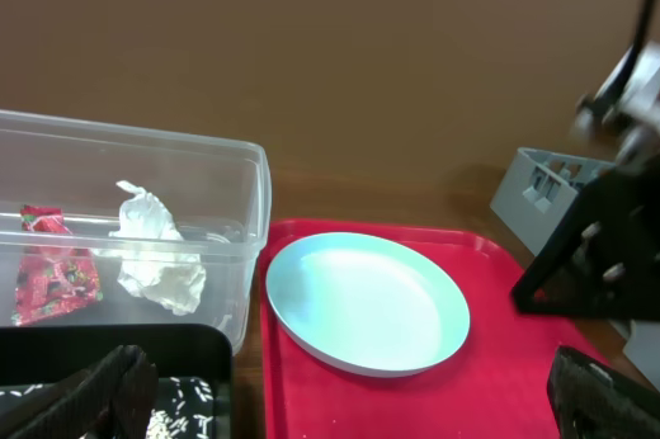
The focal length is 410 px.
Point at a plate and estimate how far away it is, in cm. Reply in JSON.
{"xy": [369, 305], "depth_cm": 38.3}
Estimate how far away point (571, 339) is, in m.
0.39
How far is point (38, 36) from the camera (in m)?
0.48
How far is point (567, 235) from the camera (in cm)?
20.7
